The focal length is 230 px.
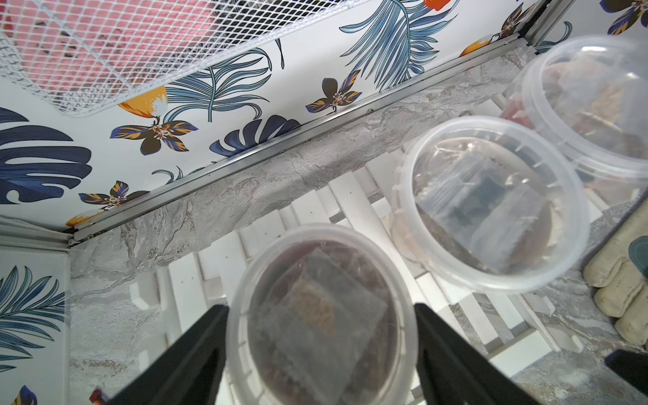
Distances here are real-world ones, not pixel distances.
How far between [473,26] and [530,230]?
0.590m

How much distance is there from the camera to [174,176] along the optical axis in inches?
19.90

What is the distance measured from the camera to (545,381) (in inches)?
13.07

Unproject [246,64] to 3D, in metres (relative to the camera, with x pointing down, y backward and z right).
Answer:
(-0.185, -0.358, -0.115)

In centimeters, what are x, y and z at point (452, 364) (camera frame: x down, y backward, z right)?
(4.8, -6.7, 3.9)

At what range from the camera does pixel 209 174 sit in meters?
0.504

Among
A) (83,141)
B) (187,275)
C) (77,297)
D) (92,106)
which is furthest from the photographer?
(77,297)

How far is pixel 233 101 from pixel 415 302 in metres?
0.402

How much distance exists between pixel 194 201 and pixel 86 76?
350mm

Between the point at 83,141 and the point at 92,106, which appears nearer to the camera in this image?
the point at 92,106

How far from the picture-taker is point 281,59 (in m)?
0.374

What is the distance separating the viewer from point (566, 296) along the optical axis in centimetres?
36.4

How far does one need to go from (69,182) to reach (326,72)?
50.7cm

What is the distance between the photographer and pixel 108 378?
0.385 metres

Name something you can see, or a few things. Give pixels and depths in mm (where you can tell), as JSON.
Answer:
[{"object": "shelf", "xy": [216, 259], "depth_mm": 158}, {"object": "seed container", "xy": [323, 336]}]

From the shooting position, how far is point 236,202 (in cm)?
47.2

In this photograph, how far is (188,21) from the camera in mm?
157
